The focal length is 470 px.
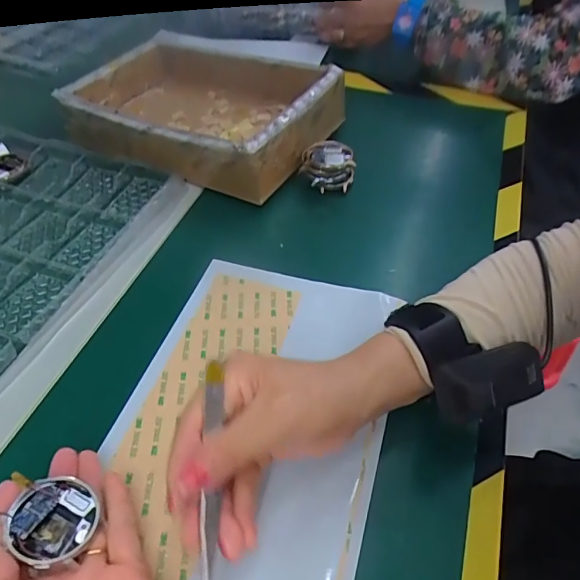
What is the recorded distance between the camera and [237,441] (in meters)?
0.225

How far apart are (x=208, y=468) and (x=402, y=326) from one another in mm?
139

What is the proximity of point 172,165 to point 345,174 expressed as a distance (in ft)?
0.561

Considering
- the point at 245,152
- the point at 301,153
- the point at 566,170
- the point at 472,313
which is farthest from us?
the point at 566,170

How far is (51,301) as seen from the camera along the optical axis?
37.6cm

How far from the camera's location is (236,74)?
55.4 centimetres

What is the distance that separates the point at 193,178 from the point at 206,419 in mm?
291

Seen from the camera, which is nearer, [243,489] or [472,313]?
[243,489]

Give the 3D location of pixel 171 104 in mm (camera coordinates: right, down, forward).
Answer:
(-143, -224, 564)

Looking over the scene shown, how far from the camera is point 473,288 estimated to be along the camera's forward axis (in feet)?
1.012

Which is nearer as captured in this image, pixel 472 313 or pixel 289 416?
pixel 289 416

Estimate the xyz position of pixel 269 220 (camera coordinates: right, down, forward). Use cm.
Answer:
(-2.2, -7.2, 48.5)

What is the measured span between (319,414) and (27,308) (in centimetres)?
26.4

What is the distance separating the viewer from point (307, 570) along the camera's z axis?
257 millimetres

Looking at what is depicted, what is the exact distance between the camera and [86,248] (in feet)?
1.364

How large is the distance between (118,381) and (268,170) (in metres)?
0.235

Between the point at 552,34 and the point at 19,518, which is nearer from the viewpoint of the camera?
the point at 19,518

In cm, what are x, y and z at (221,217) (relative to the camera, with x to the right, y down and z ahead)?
(-7.2, -7.5, 48.6)

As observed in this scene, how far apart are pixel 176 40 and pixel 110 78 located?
0.259 metres

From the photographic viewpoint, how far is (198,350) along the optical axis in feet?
1.137

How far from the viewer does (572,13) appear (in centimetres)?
55.5

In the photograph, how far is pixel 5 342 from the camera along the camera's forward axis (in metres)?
0.348

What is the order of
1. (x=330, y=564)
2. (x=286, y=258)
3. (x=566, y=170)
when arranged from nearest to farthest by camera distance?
1. (x=330, y=564)
2. (x=286, y=258)
3. (x=566, y=170)
